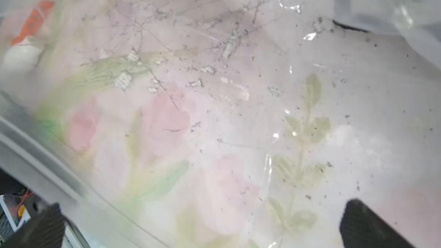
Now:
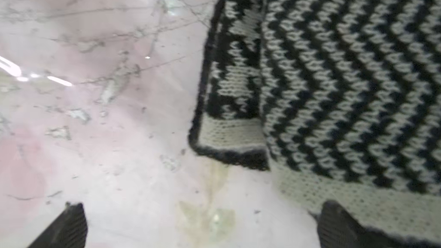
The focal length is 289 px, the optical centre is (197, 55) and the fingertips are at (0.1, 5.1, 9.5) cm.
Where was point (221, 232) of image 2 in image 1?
[320, 134]
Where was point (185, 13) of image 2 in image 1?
out of view
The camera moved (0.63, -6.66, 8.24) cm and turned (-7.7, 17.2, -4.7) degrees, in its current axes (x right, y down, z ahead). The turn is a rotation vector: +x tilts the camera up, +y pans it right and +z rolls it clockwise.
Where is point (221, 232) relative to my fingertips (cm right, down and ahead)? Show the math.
Match in image 1: (320, 134)
Lens distortion: small
With the camera's turn undone = (320, 134) rotated by (7.7, -17.2, 4.7) degrees = (220, 95)
Disparity in y = 95 − 232 = -137 px
Pixels from centre = 95 − 55 = 40 px
Depth = (focal length × move down − pixels from centre × move ahead) ÷ disparity = (289 × (-6.66) − 40 × 8.24) ÷ (-137) = (-1924.74 − 329.6) ÷ (-137) = -2254.34 ÷ (-137) = 16.5 cm
Right of the camera ≈ 1.4 cm
Down from the camera ≈ 9.5 cm
From the fingertips = (right, down, depth) − fingertips = (1.4, 9.5, 16.5) − (0.1, 5.1, 9.5) = (1.3, 4.4, 7.0) cm
Between the fingers? no
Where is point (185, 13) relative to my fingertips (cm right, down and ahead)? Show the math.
Match in image 1: out of view, so can't triangulate
Depth by eye ≈ 19.1 cm
Right of the camera ≈ -0.8 cm
Down from the camera ≈ -2.6 cm
From the fingertips = (right, down, depth) − fingertips = (-0.8, -2.6, 19.1) − (0.1, 5.1, 9.5) = (-0.9, -7.7, 9.6) cm
Between the fingers? no
